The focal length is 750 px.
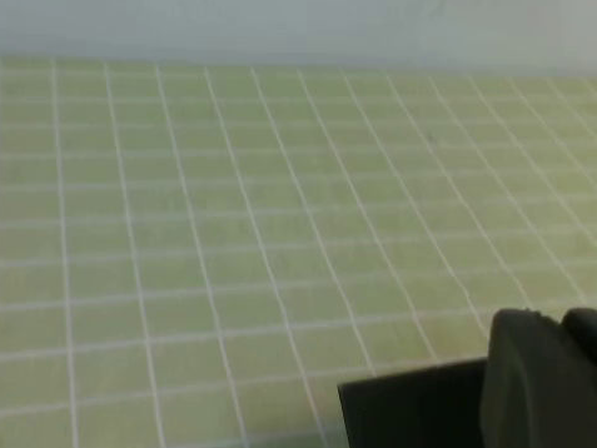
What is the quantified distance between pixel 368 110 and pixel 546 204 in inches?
7.33

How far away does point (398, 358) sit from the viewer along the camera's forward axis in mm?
516

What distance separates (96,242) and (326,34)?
1.188 ft

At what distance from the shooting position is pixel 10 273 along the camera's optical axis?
20.27 inches

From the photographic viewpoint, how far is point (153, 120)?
26.39 inches

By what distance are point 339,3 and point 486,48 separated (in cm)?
18.5

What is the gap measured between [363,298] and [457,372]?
13.6 centimetres

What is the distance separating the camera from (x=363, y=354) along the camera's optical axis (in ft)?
1.683

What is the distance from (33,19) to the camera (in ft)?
2.279

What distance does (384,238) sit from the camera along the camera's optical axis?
602 millimetres

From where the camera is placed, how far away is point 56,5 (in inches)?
27.18

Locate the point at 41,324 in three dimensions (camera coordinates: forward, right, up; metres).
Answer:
(0.488, -0.167, -0.066)

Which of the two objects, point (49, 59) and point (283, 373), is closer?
point (283, 373)

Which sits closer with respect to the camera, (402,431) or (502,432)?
(502,432)

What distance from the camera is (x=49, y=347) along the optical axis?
0.477 meters

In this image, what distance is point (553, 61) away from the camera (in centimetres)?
87.6

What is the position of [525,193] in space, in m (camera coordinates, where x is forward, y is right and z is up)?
(0.672, 0.197, 0.027)

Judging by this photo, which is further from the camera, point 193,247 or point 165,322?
point 193,247

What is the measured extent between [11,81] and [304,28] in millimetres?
293

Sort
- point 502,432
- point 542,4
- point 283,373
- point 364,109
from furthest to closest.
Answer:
point 542,4 → point 364,109 → point 283,373 → point 502,432

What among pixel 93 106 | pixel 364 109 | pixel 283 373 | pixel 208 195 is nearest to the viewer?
pixel 283 373

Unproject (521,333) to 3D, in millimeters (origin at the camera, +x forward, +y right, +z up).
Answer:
(103, 30, -15)

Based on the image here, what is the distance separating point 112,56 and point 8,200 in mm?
228
